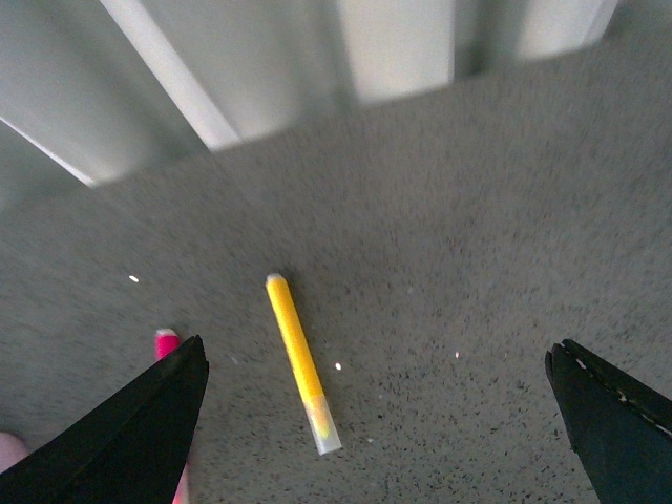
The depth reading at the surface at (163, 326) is 13.4 in.
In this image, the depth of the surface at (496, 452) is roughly 10.1 in.
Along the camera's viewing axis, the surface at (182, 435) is 3.4 in out.
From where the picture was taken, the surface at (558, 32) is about 14.2 in away.
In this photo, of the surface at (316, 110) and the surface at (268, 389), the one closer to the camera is the surface at (268, 389).
